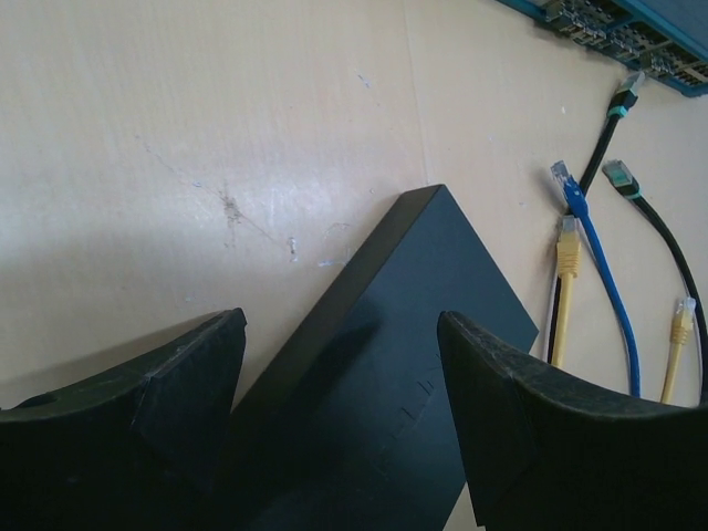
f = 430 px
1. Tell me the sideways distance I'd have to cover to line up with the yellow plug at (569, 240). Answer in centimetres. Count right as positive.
+13.6
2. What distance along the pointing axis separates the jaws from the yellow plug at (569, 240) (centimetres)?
9.9
